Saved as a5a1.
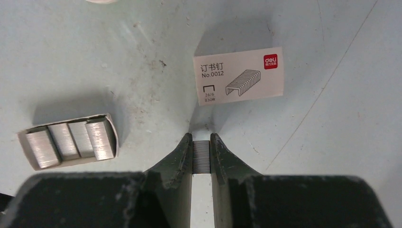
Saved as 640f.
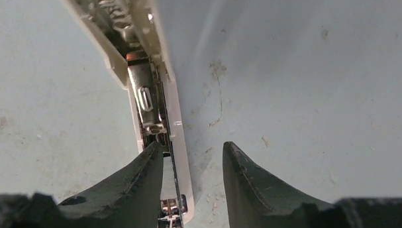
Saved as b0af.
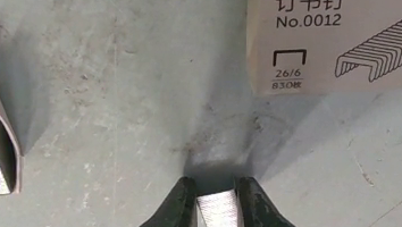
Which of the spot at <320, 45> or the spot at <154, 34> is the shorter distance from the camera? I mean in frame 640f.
The spot at <154, 34>

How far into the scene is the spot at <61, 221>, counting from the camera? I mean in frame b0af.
About 15.8 centimeters

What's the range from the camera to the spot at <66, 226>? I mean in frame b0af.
About 16.0 centimeters

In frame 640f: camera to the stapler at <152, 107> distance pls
About 14.5 centimeters

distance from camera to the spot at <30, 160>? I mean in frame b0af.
About 14.0 centimeters

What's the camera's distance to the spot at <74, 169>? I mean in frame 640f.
About 18.4 centimeters

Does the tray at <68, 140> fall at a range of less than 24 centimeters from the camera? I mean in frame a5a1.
Yes

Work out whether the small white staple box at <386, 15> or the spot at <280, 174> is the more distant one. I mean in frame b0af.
The spot at <280, 174>

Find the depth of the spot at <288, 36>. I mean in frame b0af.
About 9.8 centimeters

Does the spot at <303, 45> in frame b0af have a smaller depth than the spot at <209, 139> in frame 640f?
Yes

